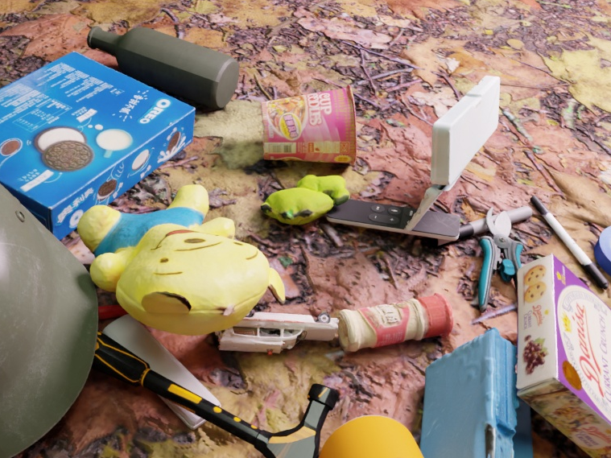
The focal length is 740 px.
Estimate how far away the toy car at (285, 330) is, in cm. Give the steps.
Endpoints: (216, 333), (337, 336)
Actual size ≈ 11.2 cm
Apparent size = √((337 - 216)² + (336 - 333)²) = 121 px
Distance = focal length · actual size / apparent size = 740 · 11.2 / 121 = 68.5 cm
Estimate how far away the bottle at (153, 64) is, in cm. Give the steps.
Endpoints: (87, 37), (236, 89)
Actual size ≈ 20.7 cm
Apparent size = √((236 - 87)² + (89 - 37)²) = 158 px
Distance = focal length · actual size / apparent size = 740 · 20.7 / 158 = 96.9 cm
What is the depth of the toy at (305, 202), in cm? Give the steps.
Endpoints: (271, 217), (344, 179)
Actual size ≈ 9.3 cm
Apparent size = √((344 - 271)² + (217 - 179)²) = 82 px
Distance = focal length · actual size / apparent size = 740 · 9.3 / 82 = 83.9 cm
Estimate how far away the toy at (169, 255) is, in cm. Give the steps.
Endpoints: (93, 282), (254, 247)
Actual size ≈ 14.9 cm
Apparent size = √((254 - 93)² + (282 - 247)²) = 165 px
Distance = focal length · actual size / apparent size = 740 · 14.9 / 165 = 66.8 cm
